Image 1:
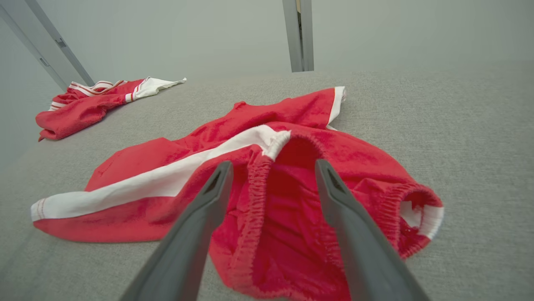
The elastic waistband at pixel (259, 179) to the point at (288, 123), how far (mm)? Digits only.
100
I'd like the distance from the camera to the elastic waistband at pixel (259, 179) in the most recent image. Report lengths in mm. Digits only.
119
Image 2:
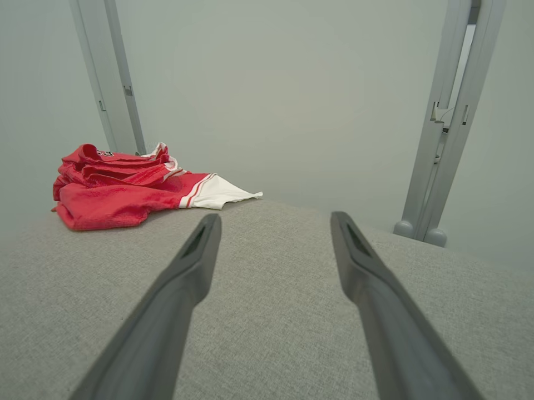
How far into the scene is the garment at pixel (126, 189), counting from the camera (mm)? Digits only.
399
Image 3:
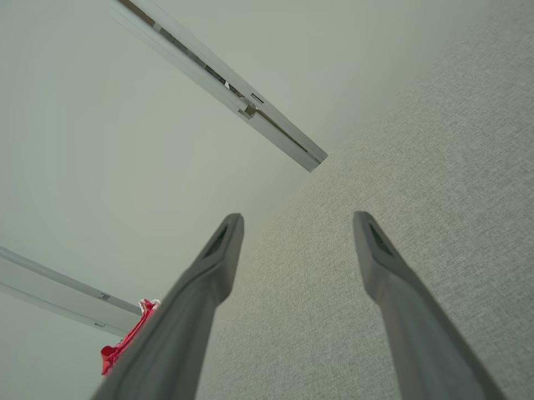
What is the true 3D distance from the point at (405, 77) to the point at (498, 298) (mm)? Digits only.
619
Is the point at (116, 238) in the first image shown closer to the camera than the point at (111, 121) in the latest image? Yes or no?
Yes.
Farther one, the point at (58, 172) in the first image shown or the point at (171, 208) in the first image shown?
point at (58, 172) in the first image shown
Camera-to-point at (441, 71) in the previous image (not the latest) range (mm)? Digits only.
484
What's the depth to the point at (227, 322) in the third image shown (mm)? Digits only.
383
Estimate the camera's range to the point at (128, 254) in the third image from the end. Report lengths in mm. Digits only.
180
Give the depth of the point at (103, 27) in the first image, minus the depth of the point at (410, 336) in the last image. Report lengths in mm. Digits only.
695
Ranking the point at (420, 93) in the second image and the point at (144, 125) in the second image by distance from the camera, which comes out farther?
point at (144, 125) in the second image
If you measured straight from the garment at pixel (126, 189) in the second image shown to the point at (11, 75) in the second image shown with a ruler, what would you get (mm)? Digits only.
686
